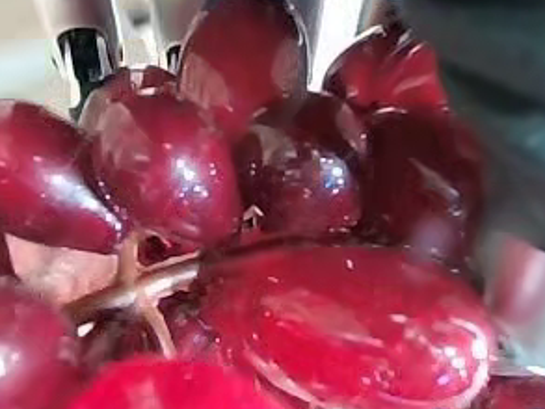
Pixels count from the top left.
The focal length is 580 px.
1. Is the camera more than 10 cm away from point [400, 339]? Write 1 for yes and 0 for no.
0
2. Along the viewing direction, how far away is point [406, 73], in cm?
9.3 cm
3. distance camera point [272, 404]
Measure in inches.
2.6 in
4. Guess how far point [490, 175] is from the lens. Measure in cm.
6.3 cm
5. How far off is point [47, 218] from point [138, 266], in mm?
15 mm
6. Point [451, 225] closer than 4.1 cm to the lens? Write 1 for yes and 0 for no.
0
